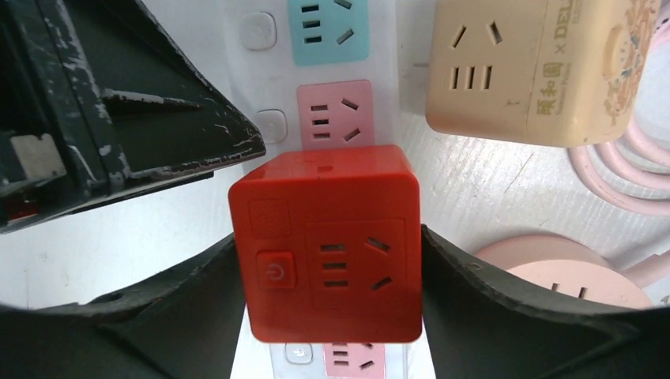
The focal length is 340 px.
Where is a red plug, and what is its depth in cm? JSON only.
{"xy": [324, 204], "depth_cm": 10.3}
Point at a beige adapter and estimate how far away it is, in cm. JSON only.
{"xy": [538, 59], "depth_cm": 10.2}
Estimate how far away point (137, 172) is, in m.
0.09
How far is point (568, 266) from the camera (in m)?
0.16
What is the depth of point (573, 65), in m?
0.10
